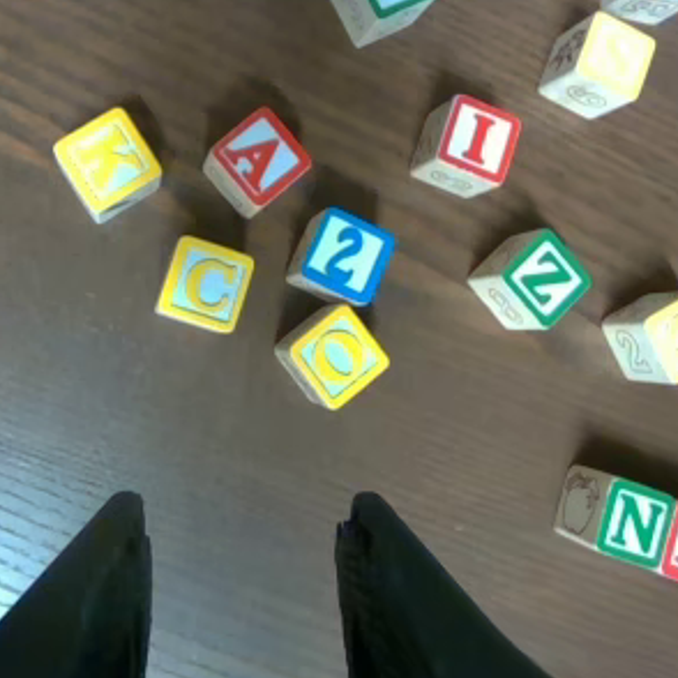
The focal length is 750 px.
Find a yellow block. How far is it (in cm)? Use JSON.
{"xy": [204, 289], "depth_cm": 27.7}
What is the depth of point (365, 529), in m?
0.08
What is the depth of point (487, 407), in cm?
32.1
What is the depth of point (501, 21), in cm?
33.7
